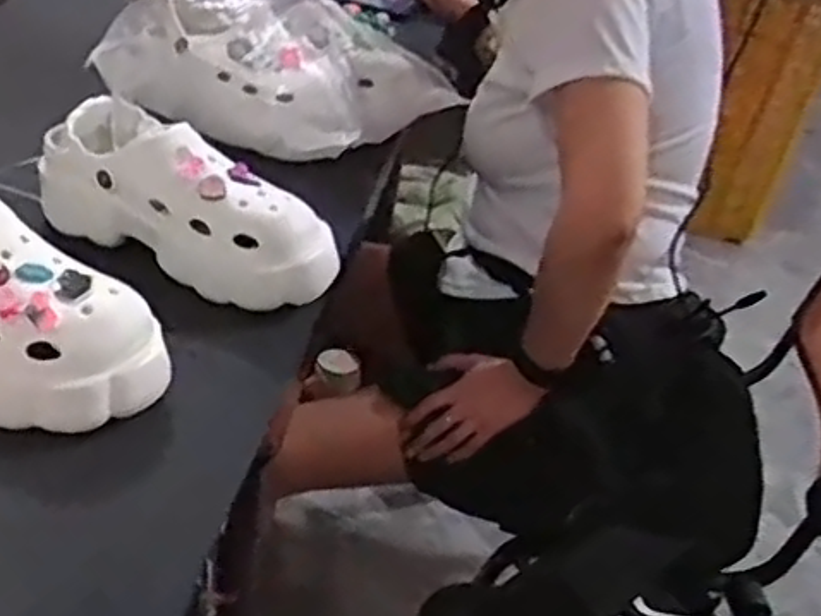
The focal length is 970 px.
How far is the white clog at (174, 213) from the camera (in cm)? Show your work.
Edges: (43, 141), (337, 276)
True size ≈ 26.4 cm
Size in the image = √((337 − 43)² + (276 − 141)²) = 324 px
Distance = focal length × true size / size in the image = 970 × 26.4 / 324 = 79.0 cm
